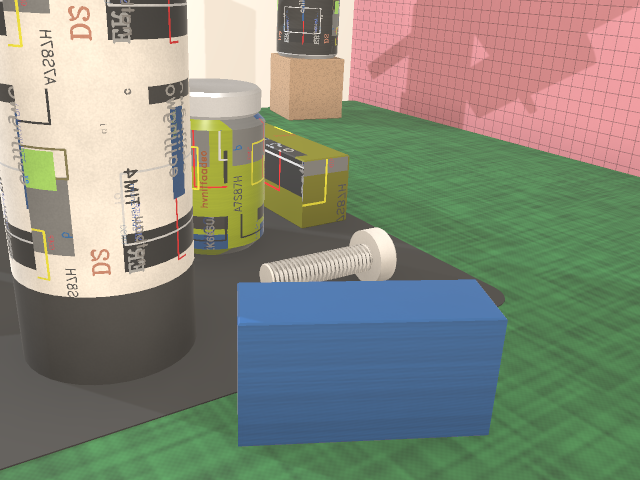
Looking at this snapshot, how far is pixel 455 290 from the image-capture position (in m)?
0.251

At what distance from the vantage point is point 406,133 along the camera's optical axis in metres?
0.746

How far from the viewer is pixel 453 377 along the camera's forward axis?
23.8 cm

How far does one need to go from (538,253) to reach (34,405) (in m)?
0.309

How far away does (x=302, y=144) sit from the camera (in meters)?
0.471

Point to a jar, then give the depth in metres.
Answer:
[226,164], 0.374 metres

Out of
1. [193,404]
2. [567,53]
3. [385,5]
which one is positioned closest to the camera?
[193,404]

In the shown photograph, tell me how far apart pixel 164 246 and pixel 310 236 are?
0.590ft

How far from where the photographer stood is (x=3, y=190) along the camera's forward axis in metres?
0.252

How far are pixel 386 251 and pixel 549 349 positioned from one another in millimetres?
96

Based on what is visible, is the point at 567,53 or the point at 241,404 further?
the point at 567,53

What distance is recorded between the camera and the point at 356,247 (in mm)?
362

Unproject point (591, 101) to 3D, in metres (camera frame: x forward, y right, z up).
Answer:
(0.640, 0.264, 0.135)

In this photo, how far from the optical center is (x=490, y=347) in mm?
235

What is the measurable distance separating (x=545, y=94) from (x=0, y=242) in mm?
532

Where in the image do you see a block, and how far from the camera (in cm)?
[365, 360], 23.1 cm

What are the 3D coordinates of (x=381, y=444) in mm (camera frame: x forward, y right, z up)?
(244, 23, -76)

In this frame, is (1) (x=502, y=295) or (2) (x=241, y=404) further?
(1) (x=502, y=295)

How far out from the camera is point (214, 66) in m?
2.855
